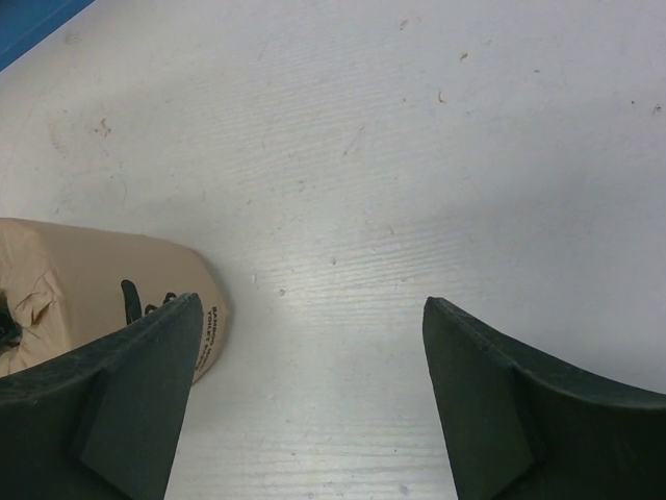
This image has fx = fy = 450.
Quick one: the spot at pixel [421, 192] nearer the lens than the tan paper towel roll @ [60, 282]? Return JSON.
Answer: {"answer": false}
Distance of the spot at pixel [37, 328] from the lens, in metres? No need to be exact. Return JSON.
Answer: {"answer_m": 0.18}
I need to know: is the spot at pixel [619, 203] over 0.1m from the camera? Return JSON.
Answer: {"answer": true}
